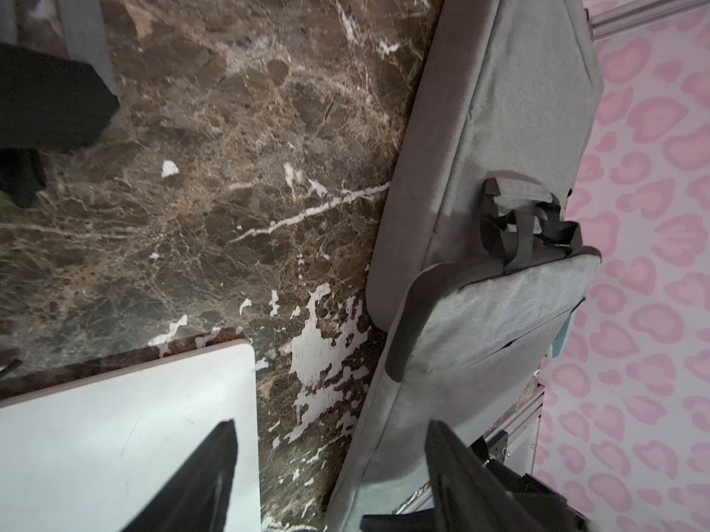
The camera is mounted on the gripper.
Tell me the distance between the camera and pixel column 20, row 226.
A: 13.7 cm B: 7.2 cm
A
Give me the range from the camera to pixel column 669, row 191.
A: 10.5 cm B: 61.3 cm C: 18.9 cm D: 34.0 cm
B
How far away from the viewer does pixel column 90, row 501 sit?
A: 4.9 cm B: 30.1 cm C: 16.4 cm D: 8.9 cm
C
Which one is closer up, pixel column 517, row 32 or pixel column 63, row 252?
A: pixel column 517, row 32 B: pixel column 63, row 252
B
For pixel column 417, row 72 and pixel column 51, row 413, which is farther from the camera?
A: pixel column 51, row 413 B: pixel column 417, row 72
B
Distance from pixel column 417, row 72 to pixel column 90, row 501?
A: 40.1 cm B: 18.2 cm
A
